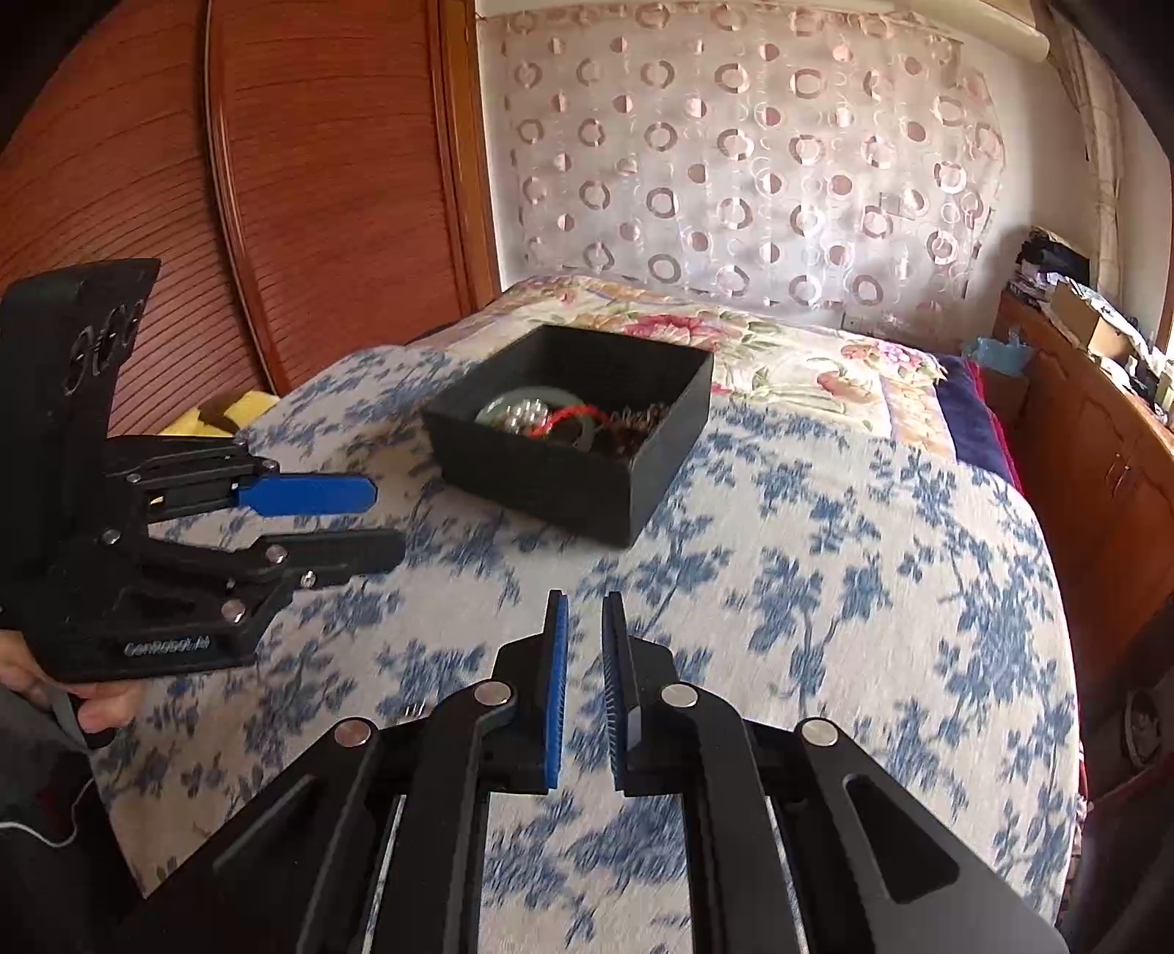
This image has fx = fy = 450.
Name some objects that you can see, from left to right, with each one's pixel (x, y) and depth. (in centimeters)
1. black open box: [599, 497], 20.6 cm
2. floral bedspread: [795, 566], 20.7 cm
3. floral bedspread: [877, 387], 89.4 cm

